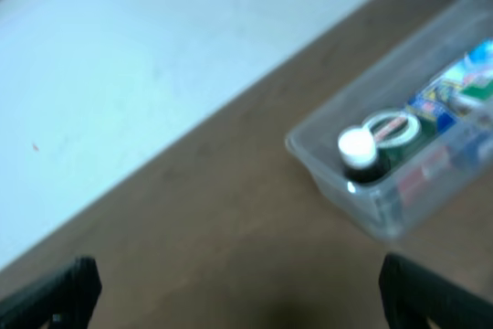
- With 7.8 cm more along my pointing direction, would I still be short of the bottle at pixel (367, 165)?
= yes
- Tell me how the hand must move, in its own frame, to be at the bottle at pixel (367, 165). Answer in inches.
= right 4.9, down 1.8, forward 6.7
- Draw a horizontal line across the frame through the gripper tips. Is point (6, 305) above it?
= no
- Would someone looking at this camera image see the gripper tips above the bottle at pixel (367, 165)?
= no
